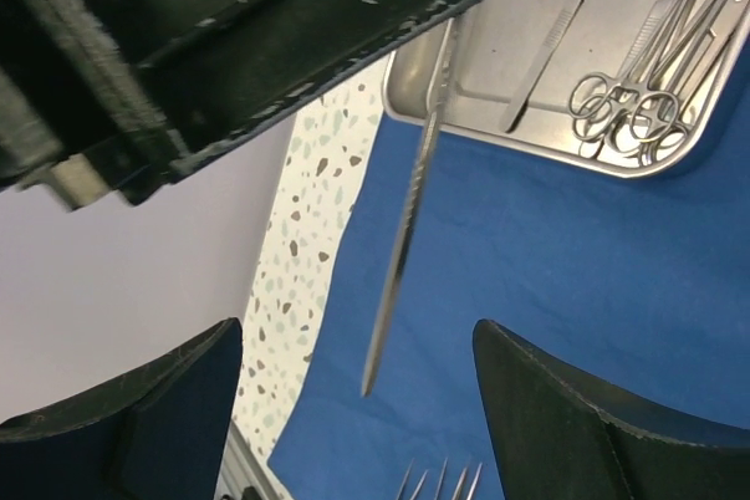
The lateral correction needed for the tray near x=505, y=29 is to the right.
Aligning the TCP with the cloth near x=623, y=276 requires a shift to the right.
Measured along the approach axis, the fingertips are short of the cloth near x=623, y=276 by 4 inches.
